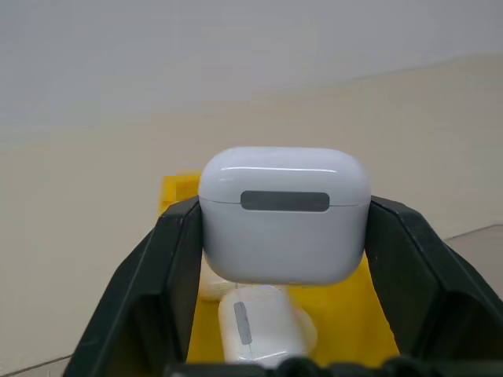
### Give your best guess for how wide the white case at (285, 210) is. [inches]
1.8

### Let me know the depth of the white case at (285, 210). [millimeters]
85

